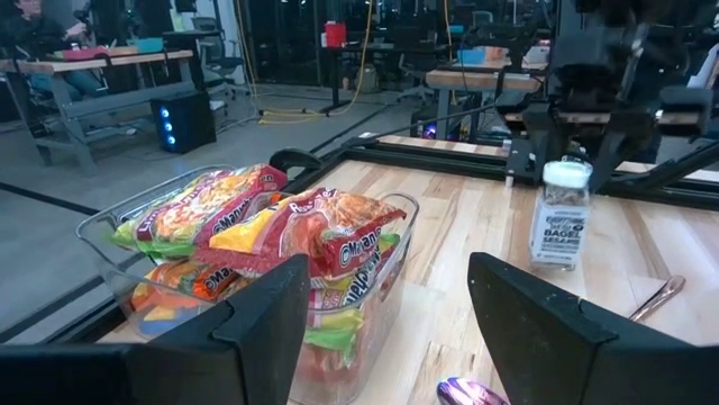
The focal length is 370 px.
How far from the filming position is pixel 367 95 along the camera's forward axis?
17.108 ft

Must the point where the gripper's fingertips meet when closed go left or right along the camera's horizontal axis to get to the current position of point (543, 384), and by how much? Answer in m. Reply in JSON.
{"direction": "right", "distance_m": 0.026}

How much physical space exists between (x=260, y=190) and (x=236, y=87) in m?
5.508

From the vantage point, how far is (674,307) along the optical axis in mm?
350

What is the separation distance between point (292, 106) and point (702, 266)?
4924 mm

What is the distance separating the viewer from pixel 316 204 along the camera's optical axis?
275 mm

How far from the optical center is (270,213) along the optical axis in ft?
0.871

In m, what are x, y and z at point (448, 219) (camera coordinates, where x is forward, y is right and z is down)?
(0.513, 0.122, 0.020)

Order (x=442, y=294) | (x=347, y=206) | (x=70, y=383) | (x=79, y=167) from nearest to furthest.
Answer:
(x=70, y=383) → (x=347, y=206) → (x=442, y=294) → (x=79, y=167)

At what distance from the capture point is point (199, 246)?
0.257 meters

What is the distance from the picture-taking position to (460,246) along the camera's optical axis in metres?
0.451

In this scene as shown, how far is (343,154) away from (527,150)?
34.6 centimetres

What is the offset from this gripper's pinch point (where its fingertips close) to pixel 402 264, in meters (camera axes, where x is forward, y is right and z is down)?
(0.186, 0.023, 0.029)

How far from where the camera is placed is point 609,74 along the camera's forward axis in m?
0.338

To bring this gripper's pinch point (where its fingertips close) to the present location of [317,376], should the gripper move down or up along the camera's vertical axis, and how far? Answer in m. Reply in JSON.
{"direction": "down", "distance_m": 0.102}

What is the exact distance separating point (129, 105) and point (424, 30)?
320.4cm

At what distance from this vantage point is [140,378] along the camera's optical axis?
0.117 feet

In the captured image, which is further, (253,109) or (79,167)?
(253,109)

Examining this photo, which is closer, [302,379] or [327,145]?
[302,379]

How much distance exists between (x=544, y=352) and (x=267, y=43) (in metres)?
5.907

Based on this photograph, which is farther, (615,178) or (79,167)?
(79,167)

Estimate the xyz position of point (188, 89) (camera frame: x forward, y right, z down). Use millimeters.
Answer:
(3657, -1756, -1177)

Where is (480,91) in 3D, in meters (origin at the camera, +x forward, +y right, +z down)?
(1.769, 0.578, -0.557)

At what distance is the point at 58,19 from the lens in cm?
304.7

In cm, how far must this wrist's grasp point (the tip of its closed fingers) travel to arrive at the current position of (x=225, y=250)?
17.7

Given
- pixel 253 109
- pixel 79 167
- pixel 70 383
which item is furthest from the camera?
pixel 253 109

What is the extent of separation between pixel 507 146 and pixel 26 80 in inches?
158.06
